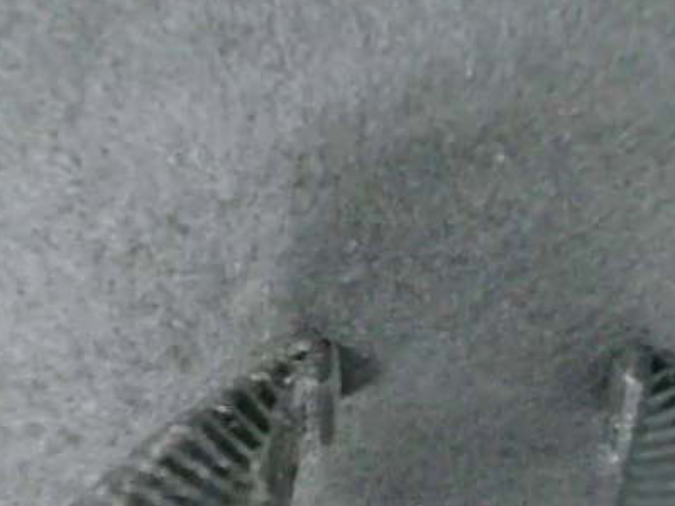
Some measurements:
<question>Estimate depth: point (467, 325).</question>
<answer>5.7 in</answer>
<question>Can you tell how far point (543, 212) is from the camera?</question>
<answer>5.3 in</answer>
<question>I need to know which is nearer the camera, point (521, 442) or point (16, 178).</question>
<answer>Point (16, 178)</answer>
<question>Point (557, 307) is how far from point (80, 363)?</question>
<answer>3.5 in</answer>
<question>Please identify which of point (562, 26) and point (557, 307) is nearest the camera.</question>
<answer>Point (562, 26)</answer>
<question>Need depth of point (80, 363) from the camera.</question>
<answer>5.7 in</answer>
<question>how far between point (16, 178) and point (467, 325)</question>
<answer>3.3 in</answer>
